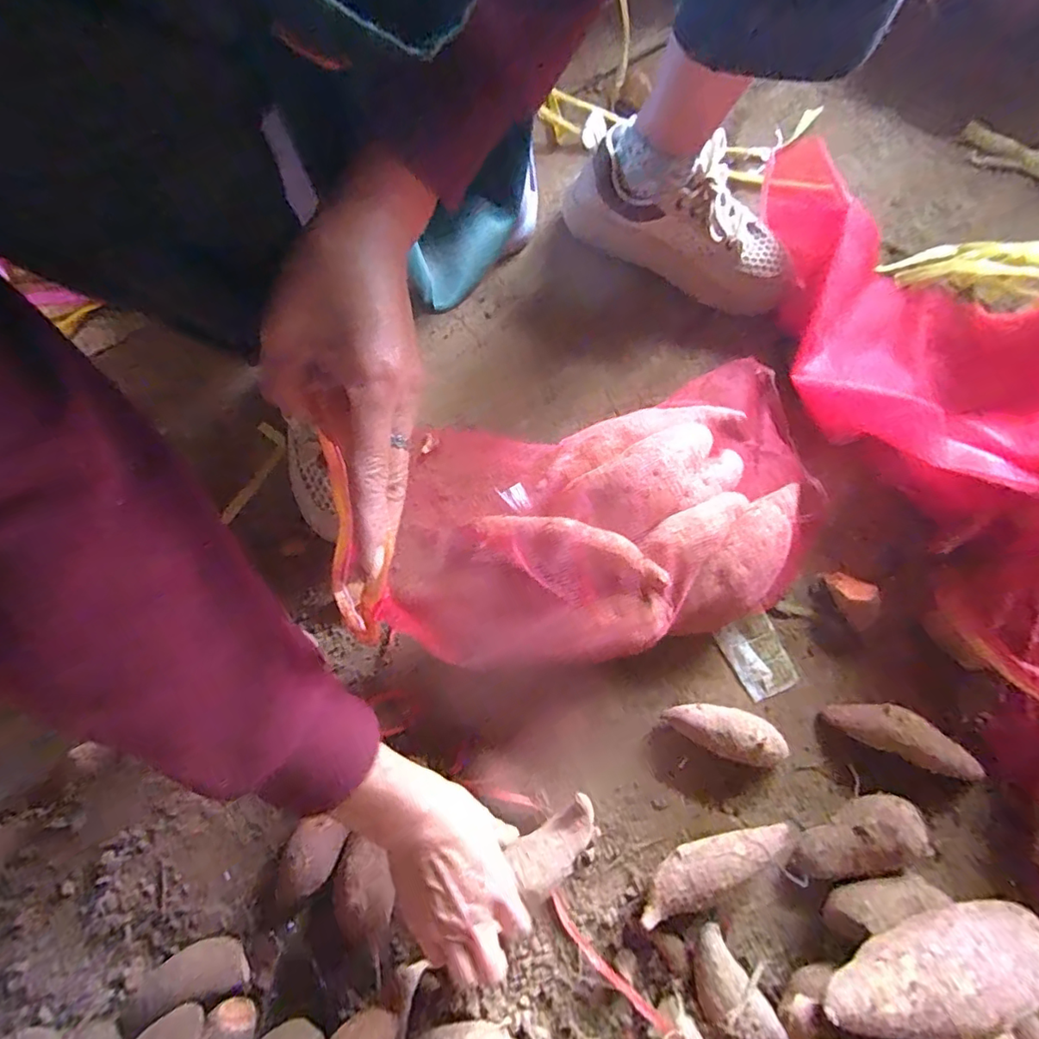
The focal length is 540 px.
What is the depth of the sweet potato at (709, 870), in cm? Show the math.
Edge pixels: (647, 893), (796, 837)
Real size ≈ 12.2 cm
Size in pixels = √((796 − 647)² + (893 − 837)²) = 159 px
Depth = focal length × real size / size in pixels = 540 × 12.2 / 159 = 41.4 cm
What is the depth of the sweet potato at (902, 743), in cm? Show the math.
Edge pixels: (825, 706), (985, 773)
Real size ≈ 14.0 cm
Size in pixels = √((985 − 825)² + (773 − 706)²) = 173 px
Depth = focal length × real size / size in pixels = 540 × 14.0 / 173 = 43.7 cm
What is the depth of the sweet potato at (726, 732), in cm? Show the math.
Edge pixels: (663, 712), (789, 754)
Real size ≈ 10.8 cm
Size in pixels = √((789 − 663)² + (754 − 712)²) = 133 px
Depth = focal length × real size / size in pixels = 540 × 10.8 / 133 = 43.8 cm
